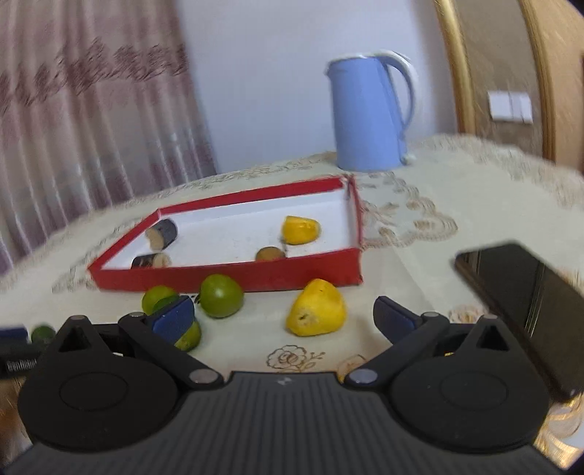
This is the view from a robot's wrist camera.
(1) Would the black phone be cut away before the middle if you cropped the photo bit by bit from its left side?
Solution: No.
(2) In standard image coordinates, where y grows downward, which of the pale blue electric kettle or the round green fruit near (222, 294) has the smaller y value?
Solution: The pale blue electric kettle.
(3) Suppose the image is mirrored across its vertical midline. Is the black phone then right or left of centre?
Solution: Left.
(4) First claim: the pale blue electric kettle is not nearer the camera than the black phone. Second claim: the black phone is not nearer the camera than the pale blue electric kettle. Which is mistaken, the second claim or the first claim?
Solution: The second claim.
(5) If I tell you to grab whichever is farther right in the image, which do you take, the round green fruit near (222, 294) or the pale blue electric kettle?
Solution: The pale blue electric kettle.
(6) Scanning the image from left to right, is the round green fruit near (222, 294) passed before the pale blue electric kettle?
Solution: Yes.
